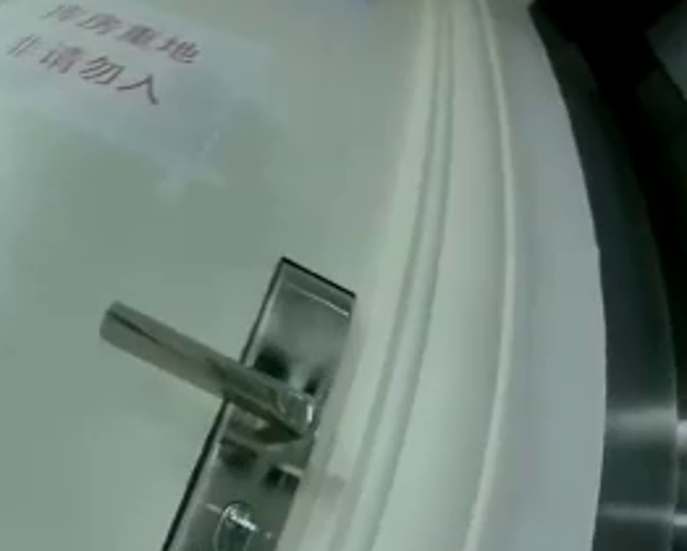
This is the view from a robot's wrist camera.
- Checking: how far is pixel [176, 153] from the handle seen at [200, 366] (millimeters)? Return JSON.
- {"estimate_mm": 217}
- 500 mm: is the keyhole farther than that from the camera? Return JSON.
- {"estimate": false}
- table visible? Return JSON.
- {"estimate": false}
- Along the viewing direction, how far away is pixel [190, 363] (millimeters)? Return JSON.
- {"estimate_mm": 188}
